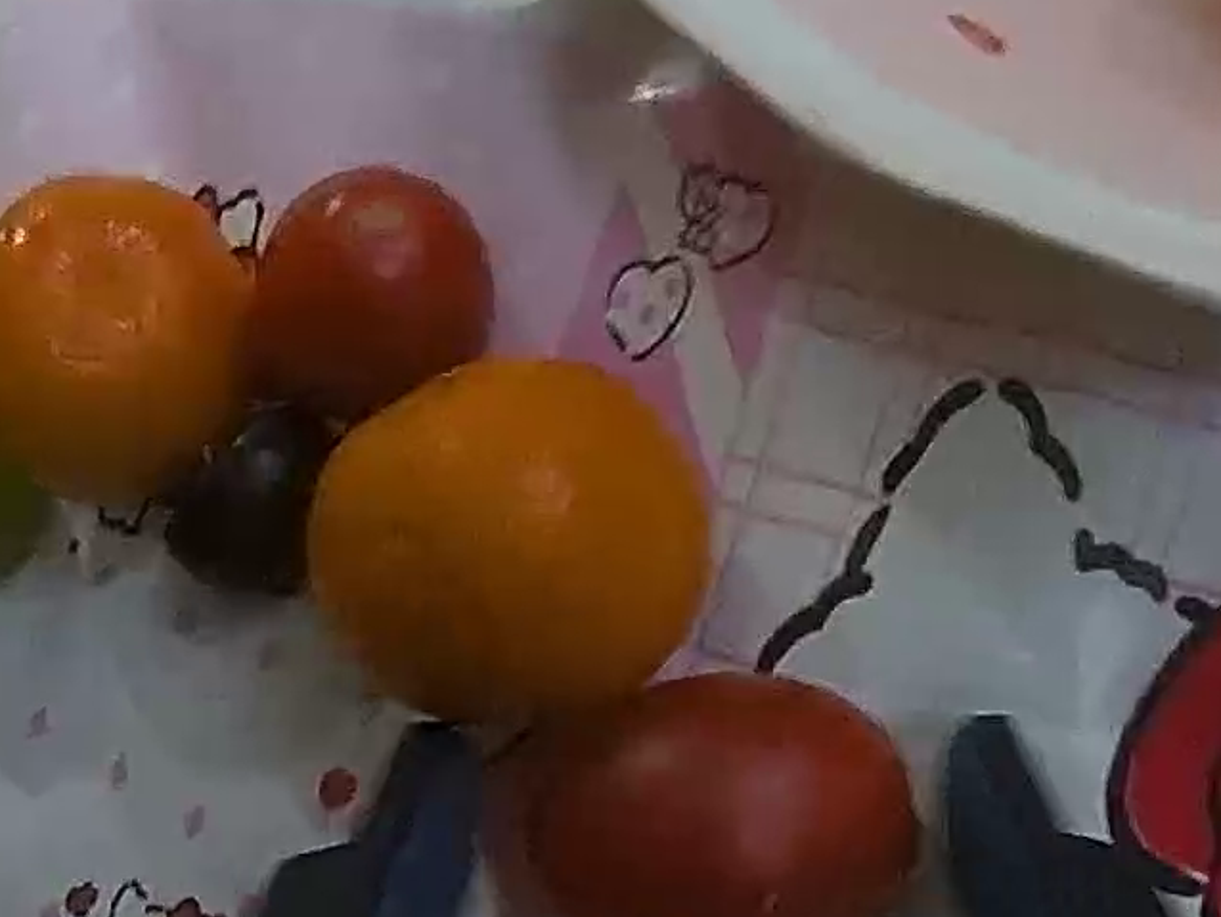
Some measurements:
Query: How much is the width of the orange fruit located at [508, 531], in centimetres?
Result: 4.1
Query: Judging from the image, how far is the orange fruit located at [508, 531] from the red tomato located at [720, 824], in centimetres?
Result: 3.4
